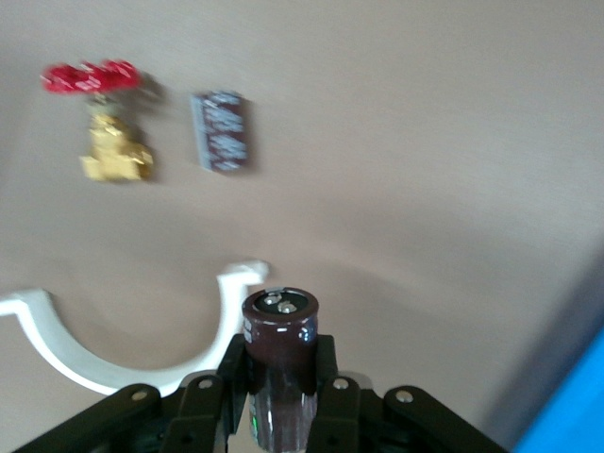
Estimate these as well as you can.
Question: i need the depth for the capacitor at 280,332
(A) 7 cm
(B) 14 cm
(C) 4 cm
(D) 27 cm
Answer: B

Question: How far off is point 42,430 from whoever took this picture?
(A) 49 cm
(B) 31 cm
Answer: B

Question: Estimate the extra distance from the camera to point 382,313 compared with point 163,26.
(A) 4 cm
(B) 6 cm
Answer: A

